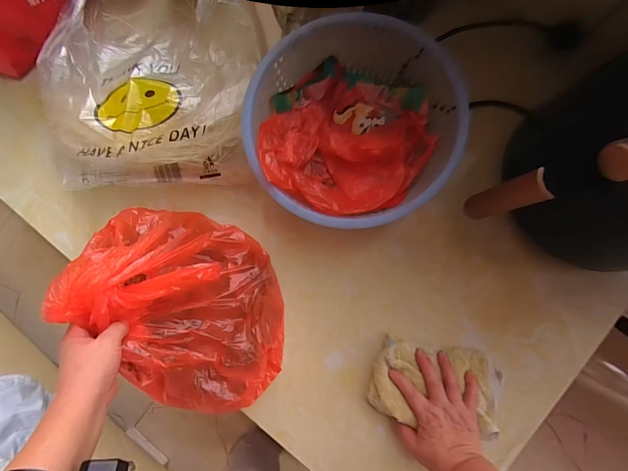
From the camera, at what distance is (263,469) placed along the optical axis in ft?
2.367

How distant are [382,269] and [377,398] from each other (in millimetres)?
179

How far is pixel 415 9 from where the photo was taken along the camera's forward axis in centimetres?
50.6

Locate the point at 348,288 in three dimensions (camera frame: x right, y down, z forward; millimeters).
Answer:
(51, 79, 489)

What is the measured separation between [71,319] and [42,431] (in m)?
0.103

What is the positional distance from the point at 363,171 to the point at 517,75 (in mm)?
319

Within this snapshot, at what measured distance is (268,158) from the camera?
0.418 metres

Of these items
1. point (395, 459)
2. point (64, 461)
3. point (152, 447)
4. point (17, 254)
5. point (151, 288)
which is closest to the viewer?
point (64, 461)

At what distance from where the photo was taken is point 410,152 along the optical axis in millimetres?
480

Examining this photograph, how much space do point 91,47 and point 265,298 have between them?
18.92 inches

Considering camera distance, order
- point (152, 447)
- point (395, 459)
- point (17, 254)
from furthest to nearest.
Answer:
point (17, 254)
point (152, 447)
point (395, 459)

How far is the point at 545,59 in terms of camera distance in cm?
50.1

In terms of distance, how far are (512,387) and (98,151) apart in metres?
0.682

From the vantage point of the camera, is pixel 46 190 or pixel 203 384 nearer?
pixel 203 384

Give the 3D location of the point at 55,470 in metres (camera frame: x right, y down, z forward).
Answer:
(-0.215, 0.195, 0.266)

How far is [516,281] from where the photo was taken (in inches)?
18.46

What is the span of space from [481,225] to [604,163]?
0.195m

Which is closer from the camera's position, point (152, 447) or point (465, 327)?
point (465, 327)

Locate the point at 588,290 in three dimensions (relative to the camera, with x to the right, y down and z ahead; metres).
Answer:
(0.376, 0.075, 0.451)

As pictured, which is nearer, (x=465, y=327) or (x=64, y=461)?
(x=64, y=461)

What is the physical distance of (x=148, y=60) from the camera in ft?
1.598

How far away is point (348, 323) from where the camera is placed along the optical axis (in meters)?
0.484

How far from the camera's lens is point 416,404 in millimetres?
431
